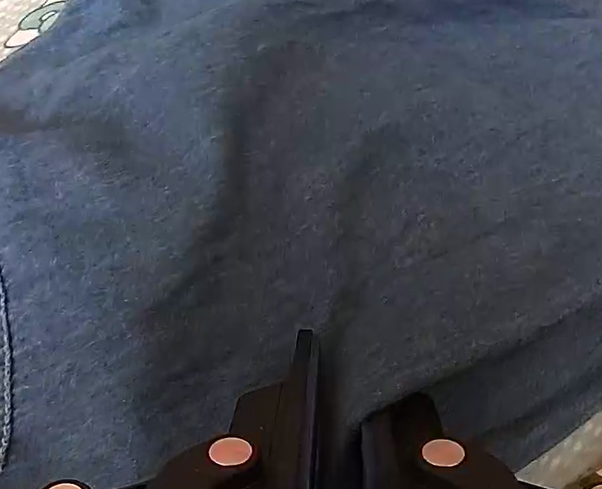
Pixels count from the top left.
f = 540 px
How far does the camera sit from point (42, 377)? ~114 mm
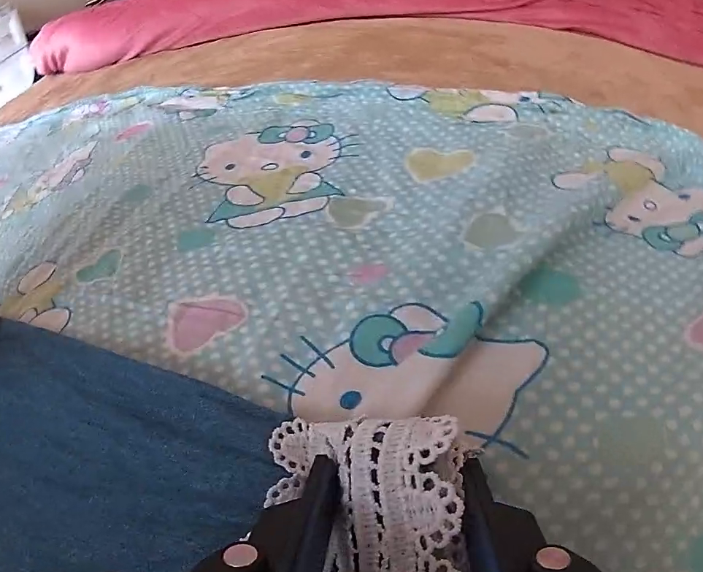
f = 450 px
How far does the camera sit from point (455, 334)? ~146 mm
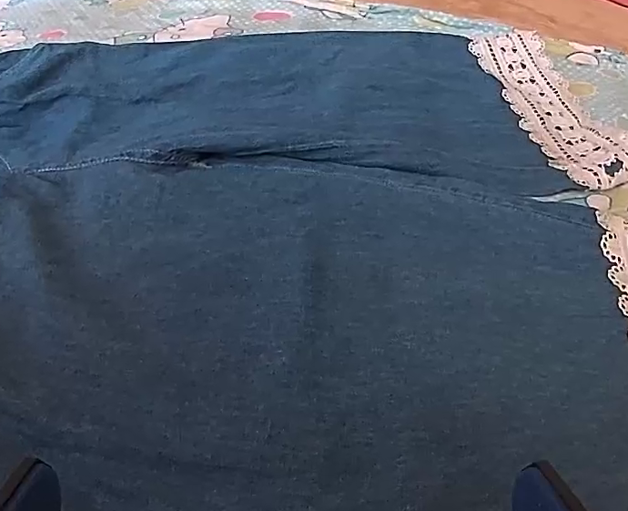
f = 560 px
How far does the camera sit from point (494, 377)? ~193 mm
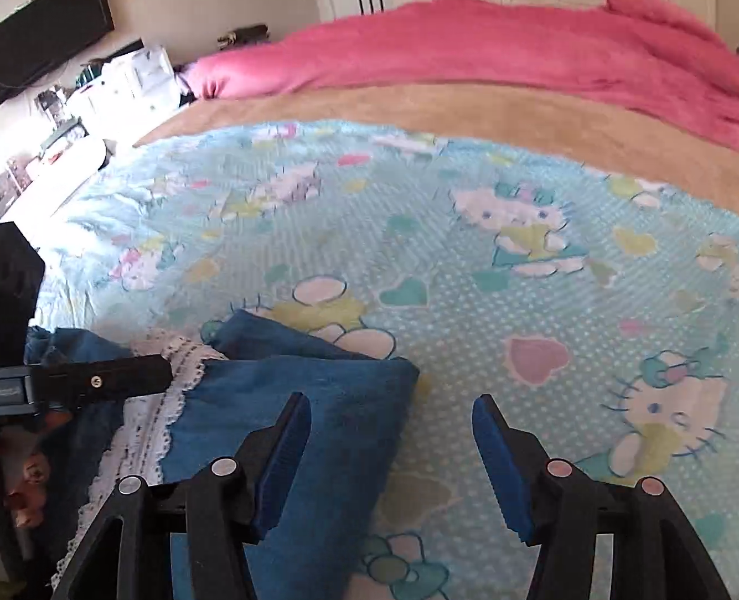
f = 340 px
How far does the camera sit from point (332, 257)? ~240 mm
